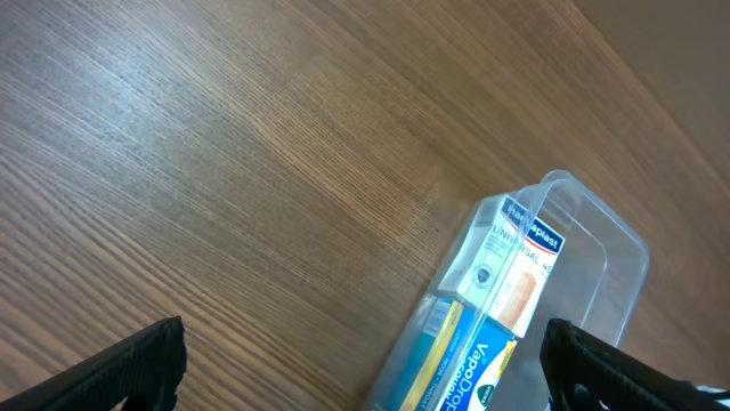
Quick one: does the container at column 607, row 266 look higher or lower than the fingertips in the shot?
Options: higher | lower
higher
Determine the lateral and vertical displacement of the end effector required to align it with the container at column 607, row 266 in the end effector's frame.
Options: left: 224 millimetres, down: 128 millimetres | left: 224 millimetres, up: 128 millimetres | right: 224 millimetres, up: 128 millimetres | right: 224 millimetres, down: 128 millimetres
right: 224 millimetres, down: 128 millimetres
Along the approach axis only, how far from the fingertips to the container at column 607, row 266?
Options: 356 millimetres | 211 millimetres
211 millimetres
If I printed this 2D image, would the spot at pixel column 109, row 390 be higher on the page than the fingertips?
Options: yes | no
no
